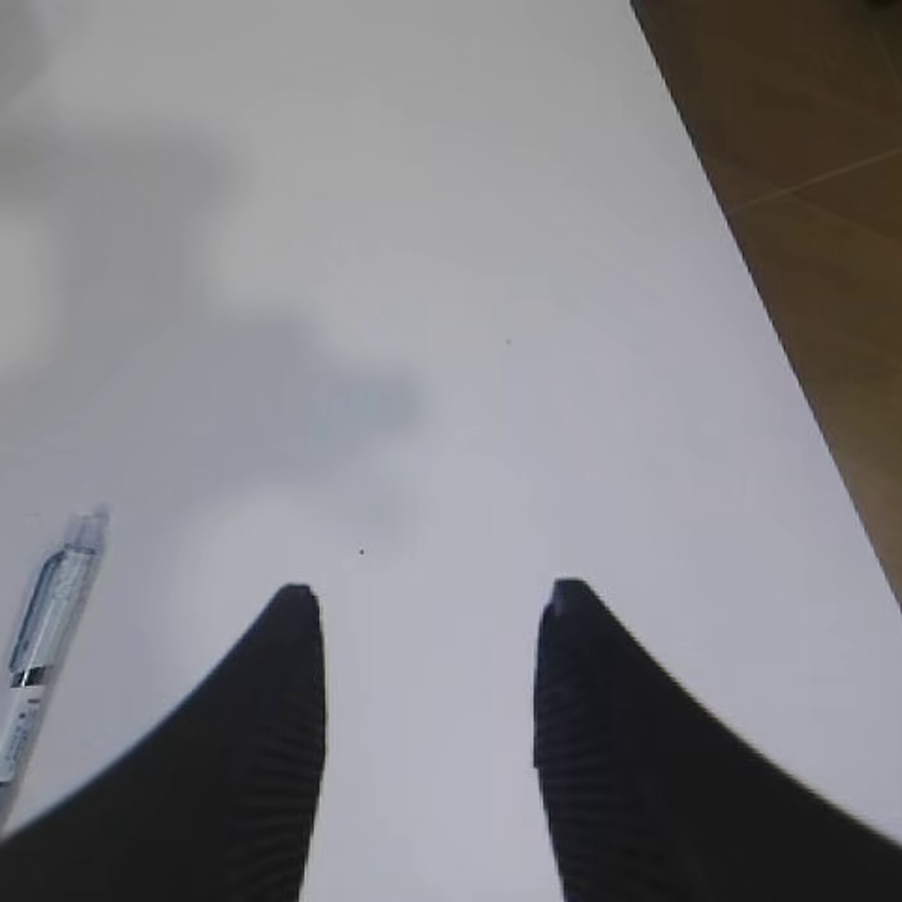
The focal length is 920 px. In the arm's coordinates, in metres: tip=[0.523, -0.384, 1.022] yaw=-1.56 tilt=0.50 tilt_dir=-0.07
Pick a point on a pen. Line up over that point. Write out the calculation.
Pen: pixel (66, 574)
Going straight down, the gripper lands at: (388, 523)
Offset right in the picture ≈ -0.116 m
Offset up in the picture ≈ -0.017 m
Picture right, in the arm's axes = (cos(yaw), sin(yaw)) = (cos(-1.56), sin(-1.56)) = (0.011, -1.000)
Picture up, in the arm's axes = (-sin(yaw), cos(yaw)) = (1.000, 0.011)
Move = offset right × picture right + offset up × picture up = -0.116 × (0.011, -1.000) + (-0.017) × (1.000, 0.011) = (-0.018, 0.116) m
Goal = tip + move = (0.523, -0.384) + (-0.018, 0.116) = (0.505, -0.268) m
Distance to move = √((-0.018)² + 0.116²) = 0.117 m
Lined up before the move (within 0.02 m)? 0.117 ≥ 0.02, so no
